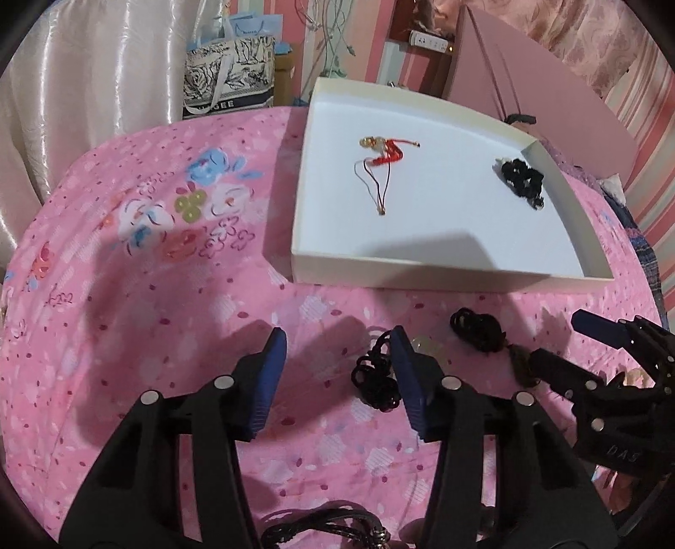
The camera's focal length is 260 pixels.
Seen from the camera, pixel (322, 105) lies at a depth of 25.7 centimetres.
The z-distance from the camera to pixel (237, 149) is 19.0 centimetres.
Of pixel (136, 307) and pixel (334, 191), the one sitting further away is pixel (334, 191).
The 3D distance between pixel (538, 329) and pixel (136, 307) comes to 28.2 centimetres.
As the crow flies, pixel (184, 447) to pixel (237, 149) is 21.5 centimetres.
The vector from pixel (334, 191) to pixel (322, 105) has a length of 14.7 centimetres.
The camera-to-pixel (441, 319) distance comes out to 15.4 centimetres.
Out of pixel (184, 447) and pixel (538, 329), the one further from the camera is pixel (538, 329).
